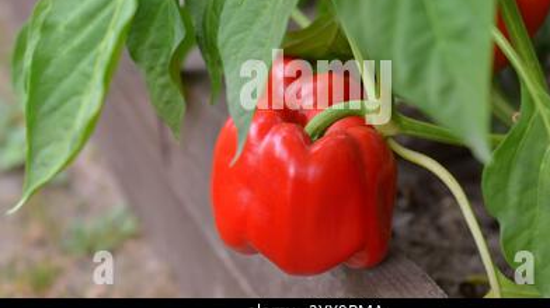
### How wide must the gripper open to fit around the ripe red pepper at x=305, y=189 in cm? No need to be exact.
8

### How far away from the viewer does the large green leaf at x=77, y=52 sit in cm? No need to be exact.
59

